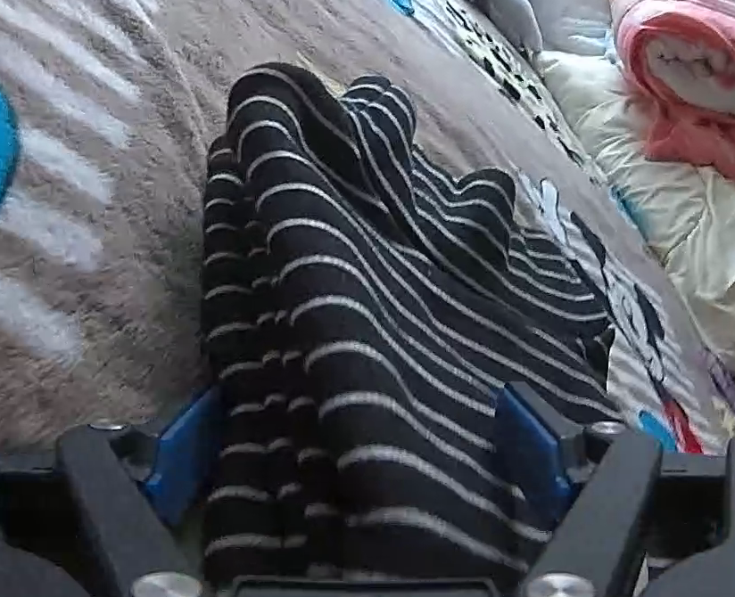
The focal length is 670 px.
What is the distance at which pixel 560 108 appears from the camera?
0.955m

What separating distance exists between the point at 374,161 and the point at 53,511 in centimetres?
13.5

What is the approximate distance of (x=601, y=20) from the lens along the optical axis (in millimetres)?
1134

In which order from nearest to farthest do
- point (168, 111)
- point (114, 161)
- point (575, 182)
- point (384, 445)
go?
1. point (384, 445)
2. point (114, 161)
3. point (168, 111)
4. point (575, 182)

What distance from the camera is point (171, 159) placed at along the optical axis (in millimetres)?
180

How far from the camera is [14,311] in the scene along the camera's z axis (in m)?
0.117

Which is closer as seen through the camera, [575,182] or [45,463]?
[45,463]

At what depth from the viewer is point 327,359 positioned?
4.69 inches

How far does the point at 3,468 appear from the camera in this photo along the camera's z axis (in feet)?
0.259

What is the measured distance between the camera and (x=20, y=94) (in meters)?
0.145

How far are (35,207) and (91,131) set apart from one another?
1.42 inches

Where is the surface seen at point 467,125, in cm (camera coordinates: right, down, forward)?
(7.2, -12.3, 45.8)

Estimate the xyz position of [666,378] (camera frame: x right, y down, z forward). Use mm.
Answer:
(253, 71, 524)

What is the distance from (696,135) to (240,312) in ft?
2.914

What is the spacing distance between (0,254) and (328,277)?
67mm

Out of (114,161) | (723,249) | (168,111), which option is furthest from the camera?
(723,249)

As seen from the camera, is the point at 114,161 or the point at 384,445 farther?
the point at 114,161

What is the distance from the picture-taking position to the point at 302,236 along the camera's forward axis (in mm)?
136

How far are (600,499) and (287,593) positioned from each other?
0.040 m

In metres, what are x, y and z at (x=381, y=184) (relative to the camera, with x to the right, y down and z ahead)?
(0.004, -0.032, 0.188)

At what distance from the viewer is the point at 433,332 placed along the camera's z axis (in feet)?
0.551

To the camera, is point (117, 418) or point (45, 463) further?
point (117, 418)
